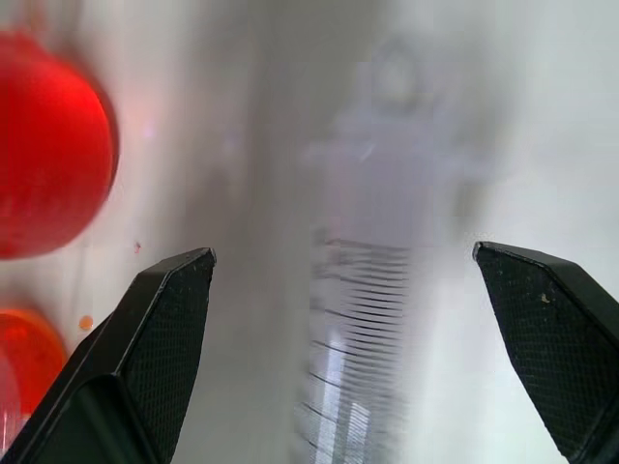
Q1. How big is the depth gap between pixel (345, 267) and pixel (568, 266)? (in centimetres) No need to be exact. Say it as you would aloud.
A1. four centimetres

Q2. How big is the depth gap between pixel (129, 20) and pixel (333, 433)? (in centimetres) No need to be exact. Say it as you would aloud.
A2. four centimetres

Q3. How big is the depth gap between pixel (186, 166) and the marked barrel located at (361, 319)? (in centimetres) No need to be exact. Say it as you would aloud.
A3. three centimetres

Q4. How big is the depth gap between pixel (66, 306) and pixel (371, 426)? (in centimetres) No need to be exact. Say it as you would aloud.
A4. five centimetres

Q5. What's the distance between pixel (568, 266) and the marked barrel located at (361, 319)? (in centimetres) No need to be exact. Say it as you would aloud.
A5. six centimetres

Q6. I'm wondering how far pixel (66, 306) is from pixel (186, 166). (in centimetres) No need to be exact. Say it as you would aloud.
A6. eight centimetres

